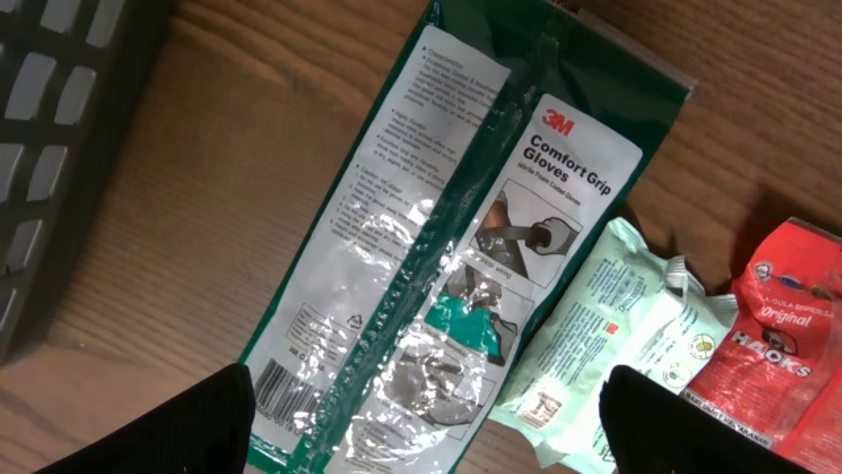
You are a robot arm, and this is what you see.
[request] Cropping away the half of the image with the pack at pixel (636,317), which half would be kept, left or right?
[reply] Left.
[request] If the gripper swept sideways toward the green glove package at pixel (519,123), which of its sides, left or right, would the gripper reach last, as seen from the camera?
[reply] Right.
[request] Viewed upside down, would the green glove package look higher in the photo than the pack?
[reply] No.
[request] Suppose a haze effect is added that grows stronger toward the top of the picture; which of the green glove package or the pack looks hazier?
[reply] The green glove package.
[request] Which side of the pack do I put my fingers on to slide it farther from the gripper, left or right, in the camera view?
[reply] Left.
